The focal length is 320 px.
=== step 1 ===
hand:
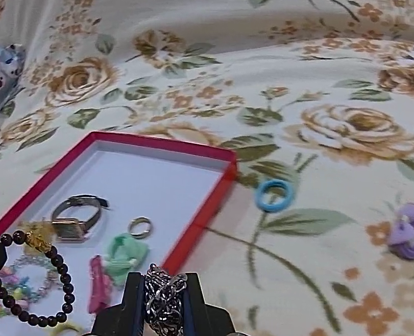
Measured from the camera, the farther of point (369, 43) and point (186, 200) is point (369, 43).
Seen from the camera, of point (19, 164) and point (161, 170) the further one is point (19, 164).
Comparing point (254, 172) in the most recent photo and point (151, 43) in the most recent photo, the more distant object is point (151, 43) in the most recent photo.
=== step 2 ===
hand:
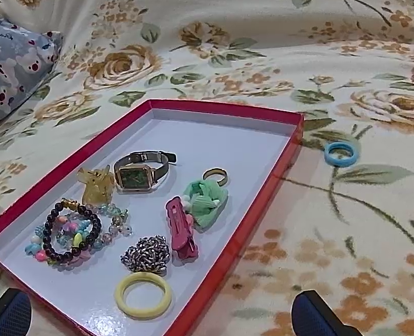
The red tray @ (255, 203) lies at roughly 0.218 m from the camera.
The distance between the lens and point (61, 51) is 0.707 m.
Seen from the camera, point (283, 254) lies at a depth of 0.201 m.
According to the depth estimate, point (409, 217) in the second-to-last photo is 0.215 m from the camera.
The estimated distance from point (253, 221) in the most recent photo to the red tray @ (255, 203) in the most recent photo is 0.015 m.
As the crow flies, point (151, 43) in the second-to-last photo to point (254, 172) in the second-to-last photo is 0.372 m.
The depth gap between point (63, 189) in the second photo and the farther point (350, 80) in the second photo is 0.118 m.
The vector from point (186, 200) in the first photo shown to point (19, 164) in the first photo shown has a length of 0.335 m.
